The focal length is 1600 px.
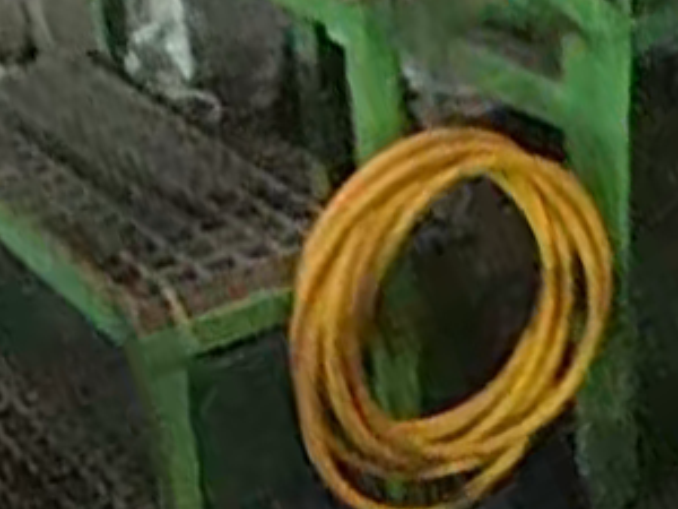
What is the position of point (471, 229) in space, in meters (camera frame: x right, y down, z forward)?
(0.131, -0.025, 1.582)

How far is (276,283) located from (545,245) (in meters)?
0.303

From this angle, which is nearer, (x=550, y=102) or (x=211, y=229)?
(x=211, y=229)

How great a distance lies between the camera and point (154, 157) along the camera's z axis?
175.4 centimetres

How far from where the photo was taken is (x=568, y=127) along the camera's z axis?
1.737 meters

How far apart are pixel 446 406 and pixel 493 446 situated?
0.065 meters

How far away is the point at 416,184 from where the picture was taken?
4.941 feet

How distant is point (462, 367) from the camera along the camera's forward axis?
1.661 metres

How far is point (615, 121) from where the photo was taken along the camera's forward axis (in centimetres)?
176.5

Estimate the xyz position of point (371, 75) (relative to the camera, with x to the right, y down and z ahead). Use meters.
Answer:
(0.034, -0.181, 1.643)

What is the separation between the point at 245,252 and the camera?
1526mm

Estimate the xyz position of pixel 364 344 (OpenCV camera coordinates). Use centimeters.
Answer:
(2.5, 8.7, 155.0)

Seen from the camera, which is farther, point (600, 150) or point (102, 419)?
point (600, 150)

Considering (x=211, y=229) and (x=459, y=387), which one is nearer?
(x=211, y=229)

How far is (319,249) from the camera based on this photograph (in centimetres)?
149.1

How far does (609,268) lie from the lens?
5.765 feet

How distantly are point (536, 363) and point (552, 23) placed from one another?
14.42 inches

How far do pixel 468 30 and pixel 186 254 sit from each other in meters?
0.400

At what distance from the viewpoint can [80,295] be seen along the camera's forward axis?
5.012 feet

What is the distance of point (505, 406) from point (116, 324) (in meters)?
0.407

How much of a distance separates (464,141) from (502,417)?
0.309 m
